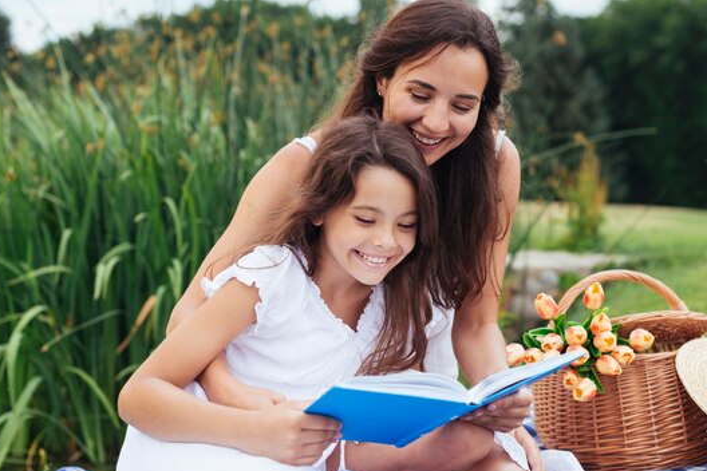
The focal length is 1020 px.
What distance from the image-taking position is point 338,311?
8.33 feet

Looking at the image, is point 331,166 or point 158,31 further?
point 158,31

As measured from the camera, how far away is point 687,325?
304 centimetres

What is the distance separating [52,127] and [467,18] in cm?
234

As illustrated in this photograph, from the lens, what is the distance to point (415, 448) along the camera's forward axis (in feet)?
8.06

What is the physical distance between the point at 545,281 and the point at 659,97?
599 centimetres

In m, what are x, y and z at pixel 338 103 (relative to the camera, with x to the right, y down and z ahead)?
(-0.04, -0.37, 2.91)

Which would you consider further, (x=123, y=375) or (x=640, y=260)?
(x=640, y=260)

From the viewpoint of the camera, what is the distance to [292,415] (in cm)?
208

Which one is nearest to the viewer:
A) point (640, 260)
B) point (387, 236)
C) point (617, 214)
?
point (387, 236)

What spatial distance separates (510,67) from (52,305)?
2.09 meters

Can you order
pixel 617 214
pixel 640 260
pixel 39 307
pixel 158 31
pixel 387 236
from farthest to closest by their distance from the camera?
pixel 617 214
pixel 640 260
pixel 158 31
pixel 39 307
pixel 387 236

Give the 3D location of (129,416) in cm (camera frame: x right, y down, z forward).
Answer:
(-50, 41, 231)

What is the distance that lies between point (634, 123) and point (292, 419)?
10989 mm

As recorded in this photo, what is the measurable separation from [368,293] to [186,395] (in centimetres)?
57

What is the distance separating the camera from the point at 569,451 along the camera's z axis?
2.91 meters

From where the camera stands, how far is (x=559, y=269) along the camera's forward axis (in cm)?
686

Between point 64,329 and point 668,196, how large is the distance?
9818 mm

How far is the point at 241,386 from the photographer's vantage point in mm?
2323

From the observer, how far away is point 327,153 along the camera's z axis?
2481 mm

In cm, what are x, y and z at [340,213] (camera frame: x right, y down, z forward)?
(-3, -5, 240)

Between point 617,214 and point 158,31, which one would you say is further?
point 617,214

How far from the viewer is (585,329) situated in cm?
280
